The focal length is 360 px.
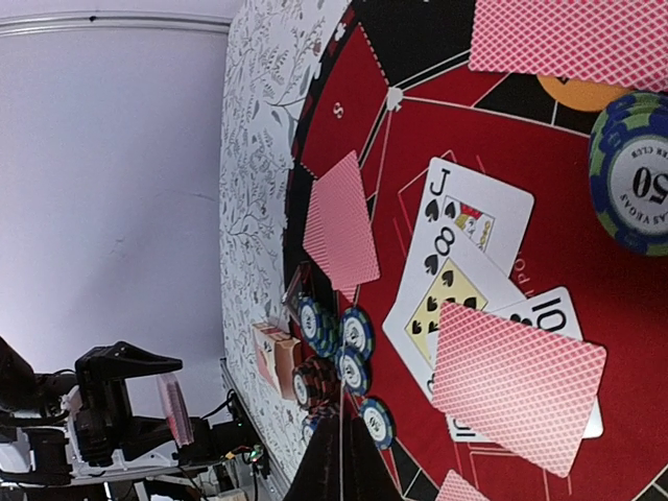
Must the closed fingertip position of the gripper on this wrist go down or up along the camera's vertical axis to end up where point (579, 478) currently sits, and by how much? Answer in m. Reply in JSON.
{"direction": "down", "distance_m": 0.043}

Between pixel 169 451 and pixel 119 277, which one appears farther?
pixel 119 277

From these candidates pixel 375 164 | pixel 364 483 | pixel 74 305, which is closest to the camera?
pixel 364 483

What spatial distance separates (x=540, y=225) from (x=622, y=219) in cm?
4.5

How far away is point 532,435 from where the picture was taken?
0.125m

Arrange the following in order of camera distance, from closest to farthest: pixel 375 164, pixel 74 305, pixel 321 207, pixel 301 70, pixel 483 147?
pixel 483 147
pixel 375 164
pixel 321 207
pixel 301 70
pixel 74 305

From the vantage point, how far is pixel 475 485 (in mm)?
152

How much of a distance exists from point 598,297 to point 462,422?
9.7 cm

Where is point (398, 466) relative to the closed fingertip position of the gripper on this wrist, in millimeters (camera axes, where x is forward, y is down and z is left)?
(118, 97, -41)

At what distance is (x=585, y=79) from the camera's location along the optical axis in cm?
9.5

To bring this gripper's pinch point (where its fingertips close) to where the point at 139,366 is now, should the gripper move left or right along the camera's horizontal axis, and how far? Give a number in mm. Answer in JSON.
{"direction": "left", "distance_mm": 180}

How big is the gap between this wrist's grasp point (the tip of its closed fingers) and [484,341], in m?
0.089

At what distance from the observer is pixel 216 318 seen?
2.493 feet

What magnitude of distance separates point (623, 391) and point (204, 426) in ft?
2.065

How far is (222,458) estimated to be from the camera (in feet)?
1.755

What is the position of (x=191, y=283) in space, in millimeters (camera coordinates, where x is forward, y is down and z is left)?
(712, 74, 307)

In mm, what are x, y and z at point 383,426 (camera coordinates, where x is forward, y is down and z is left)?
(220, 121, -32)

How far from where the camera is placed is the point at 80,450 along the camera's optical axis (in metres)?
0.185

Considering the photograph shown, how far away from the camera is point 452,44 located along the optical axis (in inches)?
5.92

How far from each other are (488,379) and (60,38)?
0.812 metres

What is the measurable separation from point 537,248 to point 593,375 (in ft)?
0.180

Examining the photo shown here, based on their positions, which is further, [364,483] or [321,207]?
[321,207]

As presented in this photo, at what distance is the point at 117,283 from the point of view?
0.630m

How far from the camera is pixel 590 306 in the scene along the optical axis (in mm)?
106

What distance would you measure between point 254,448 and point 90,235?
500mm

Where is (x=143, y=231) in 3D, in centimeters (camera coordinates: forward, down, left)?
(63.7, -3.4, 38.2)

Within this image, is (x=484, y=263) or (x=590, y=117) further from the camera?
(x=484, y=263)
